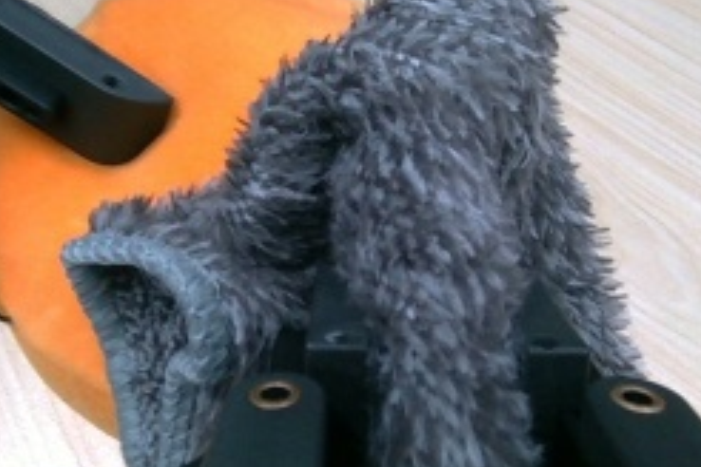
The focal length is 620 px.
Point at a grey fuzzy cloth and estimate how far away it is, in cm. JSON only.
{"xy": [397, 175], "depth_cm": 7.8}
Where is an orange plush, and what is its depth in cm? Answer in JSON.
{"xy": [255, 29], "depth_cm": 15.5}
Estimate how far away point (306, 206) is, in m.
0.091
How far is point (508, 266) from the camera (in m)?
0.078
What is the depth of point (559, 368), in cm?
7.2
